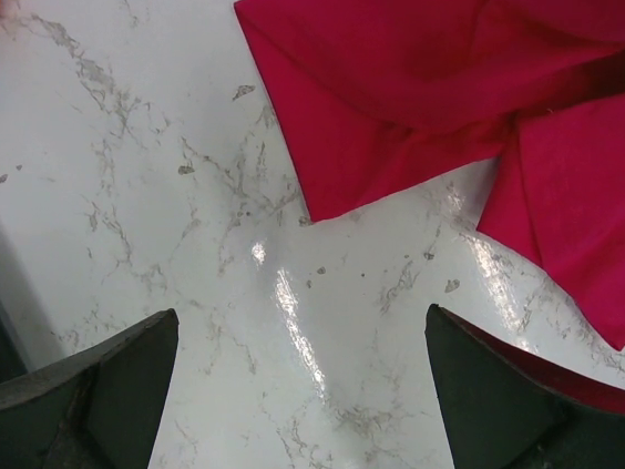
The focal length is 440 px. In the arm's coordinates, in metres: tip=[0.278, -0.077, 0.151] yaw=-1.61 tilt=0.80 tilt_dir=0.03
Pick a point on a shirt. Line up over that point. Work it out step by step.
Shirt: pixel (409, 108)
Where the gripper would land: (316, 275)
Error right in the image: about 0.055 m
Error up in the image: about 0.100 m
Image right, in the arm's axes = (cos(yaw), sin(yaw)) = (cos(-1.61), sin(-1.61)) = (-0.039, -0.999)
Image up, in the arm's axes = (-sin(yaw), cos(yaw)) = (0.999, -0.039)
Move = error right * image right + error up * image up = 0.055 * (-0.039, -0.999) + 0.100 * (0.999, -0.039) = (0.098, -0.059) m
Target = tip + move = (0.278, -0.077) + (0.098, -0.059) = (0.376, -0.136) m
Length of the move = sqrt(0.098^2 + (-0.059)^2) = 0.114 m
Lined up already (within 0.02 m)? 0.114 >= 0.02, so no
